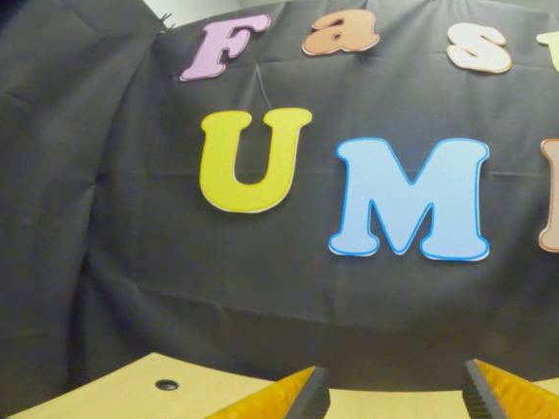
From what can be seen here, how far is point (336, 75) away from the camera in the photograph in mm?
695

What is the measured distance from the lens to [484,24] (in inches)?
23.51

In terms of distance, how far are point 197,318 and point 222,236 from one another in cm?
25.8

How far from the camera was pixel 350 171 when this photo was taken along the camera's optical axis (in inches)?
25.47

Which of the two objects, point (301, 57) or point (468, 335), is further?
point (301, 57)

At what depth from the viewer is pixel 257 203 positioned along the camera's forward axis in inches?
28.03

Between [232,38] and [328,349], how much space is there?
104.0 cm

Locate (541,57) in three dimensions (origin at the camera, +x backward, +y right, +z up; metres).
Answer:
(-0.527, 0.644, 0.514)

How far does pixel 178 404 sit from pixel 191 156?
67.9cm

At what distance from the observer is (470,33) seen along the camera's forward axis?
0.595 m

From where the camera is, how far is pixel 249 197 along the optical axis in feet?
2.367

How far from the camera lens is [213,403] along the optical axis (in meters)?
0.552

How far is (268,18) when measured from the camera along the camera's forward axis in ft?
2.724

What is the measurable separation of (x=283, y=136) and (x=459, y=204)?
17.18 inches

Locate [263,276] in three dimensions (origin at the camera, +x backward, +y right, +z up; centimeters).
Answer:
(-70.1, -4.2, -17.1)

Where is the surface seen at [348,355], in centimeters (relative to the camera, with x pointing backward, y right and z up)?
(-62.9, 13.7, -37.9)

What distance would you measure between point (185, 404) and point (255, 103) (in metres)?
0.815

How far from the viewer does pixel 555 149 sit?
0.488 meters

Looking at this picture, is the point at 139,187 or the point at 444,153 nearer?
the point at 444,153

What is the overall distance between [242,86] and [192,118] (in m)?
0.170
